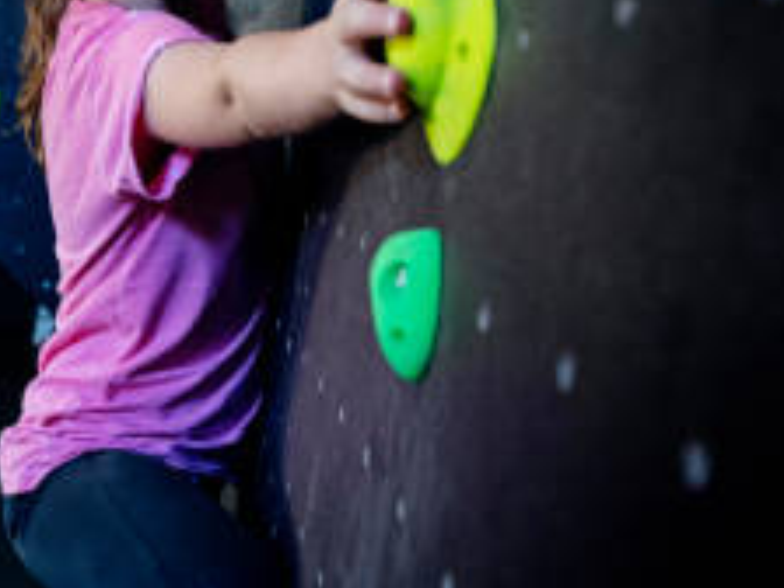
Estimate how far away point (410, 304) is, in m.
0.574
